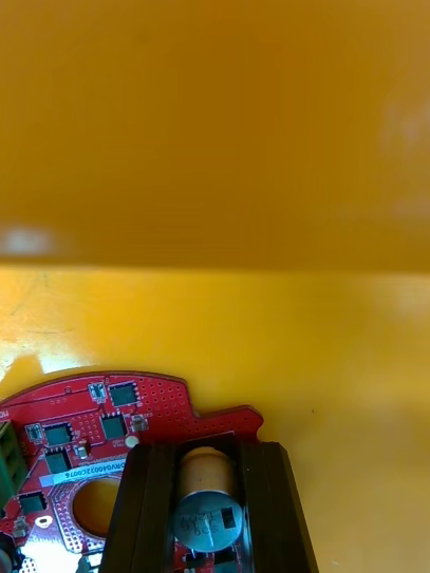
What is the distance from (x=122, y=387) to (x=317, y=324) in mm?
48

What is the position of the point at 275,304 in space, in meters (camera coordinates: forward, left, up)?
(0.095, -0.014, -0.004)

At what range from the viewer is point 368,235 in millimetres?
89

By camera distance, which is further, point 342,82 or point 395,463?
point 395,463

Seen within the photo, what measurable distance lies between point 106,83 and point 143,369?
0.064 m

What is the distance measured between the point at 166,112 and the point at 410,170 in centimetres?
5.1

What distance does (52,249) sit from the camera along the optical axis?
0.288 feet

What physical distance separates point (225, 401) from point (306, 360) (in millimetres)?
23

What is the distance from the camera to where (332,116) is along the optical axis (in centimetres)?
8.1

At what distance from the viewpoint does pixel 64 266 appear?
0.293 ft

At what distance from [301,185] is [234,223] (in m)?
0.016

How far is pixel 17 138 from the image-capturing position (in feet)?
0.260

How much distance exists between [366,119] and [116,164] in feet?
0.167

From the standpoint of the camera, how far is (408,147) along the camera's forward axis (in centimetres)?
8.3

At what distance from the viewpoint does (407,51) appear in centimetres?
7.7

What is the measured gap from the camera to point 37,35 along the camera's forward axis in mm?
74

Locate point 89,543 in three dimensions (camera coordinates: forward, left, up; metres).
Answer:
(0.114, 0.034, -0.069)

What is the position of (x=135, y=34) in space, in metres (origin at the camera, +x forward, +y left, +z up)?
(0.074, 0.015, 0.047)

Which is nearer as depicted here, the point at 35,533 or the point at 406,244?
the point at 406,244

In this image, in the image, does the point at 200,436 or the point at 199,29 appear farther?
the point at 200,436

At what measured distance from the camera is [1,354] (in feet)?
0.320
